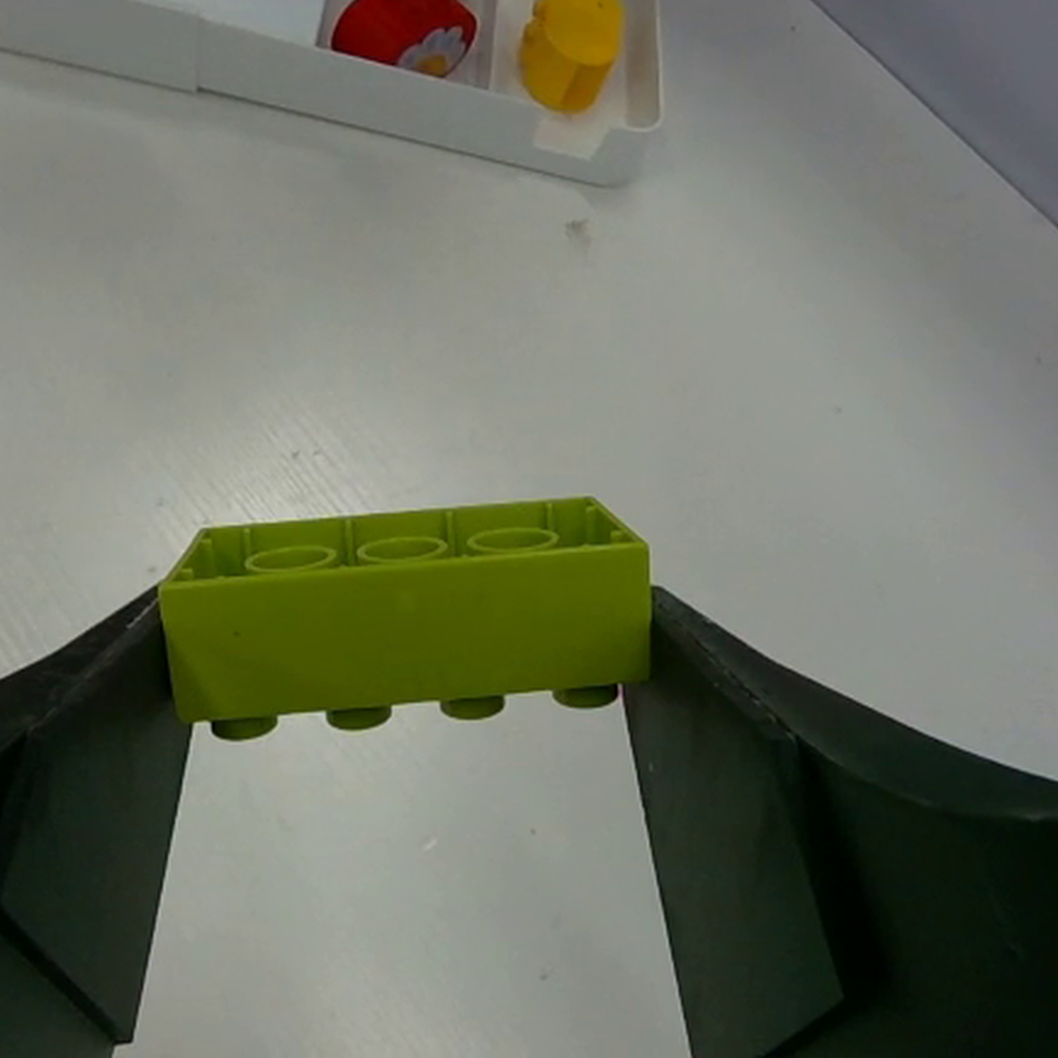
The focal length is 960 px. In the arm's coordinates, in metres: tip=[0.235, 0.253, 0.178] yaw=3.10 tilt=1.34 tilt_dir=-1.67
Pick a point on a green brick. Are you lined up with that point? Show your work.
Green brick: pixel (353, 614)
Where the gripper would land if lowered vertically: (407, 604)
Offset right in the picture ~ -0.012 m
Offset up in the picture ~ -0.009 m
Picture right, in the arm's axes = (cos(yaw), sin(yaw)) = (cos(3.10), sin(3.10)) = (-0.999, 0.042)
Picture up, in the arm's axes = (-sin(yaw), cos(yaw)) = (-0.042, -0.999)
Move = offset right * picture right + offset up * picture up = -0.012 * (-0.999, 0.042) + (-0.009) * (-0.042, -0.999) = (0.012, 0.008) m
Goal = tip + move = (0.235, 0.253) + (0.012, 0.008) = (0.247, 0.261) m
Distance to move = sqrt(0.012**2 + 0.008**2) = 0.014 m
Lined up (within 0.02 m)? 0.014 < 0.02, so yes
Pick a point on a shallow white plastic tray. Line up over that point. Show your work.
Shallow white plastic tray: pixel (159, 6)
Where the gripper would land if lowered vertically: (407, 604)
Offset right in the picture ~ -0.075 m
Offset up in the picture ~ 0.296 m
Picture right, in the arm's axes = (cos(yaw), sin(yaw)) = (cos(3.10), sin(3.10)) = (-0.999, 0.042)
Picture up, in the arm's axes = (-sin(yaw), cos(yaw)) = (-0.042, -0.999)
Move = offset right * picture right + offset up * picture up = -0.075 * (-0.999, 0.042) + 0.296 * (-0.042, -0.999) = (0.062, -0.299) m
Goal = tip + move = (0.235, 0.253) + (0.062, -0.299) = (0.297, -0.046) m
Distance to move = sqrt(0.062**2 + (-0.299)**2) = 0.305 m
Lined up before moving (within 0.02 m)? 0.305 >= 0.02, so no
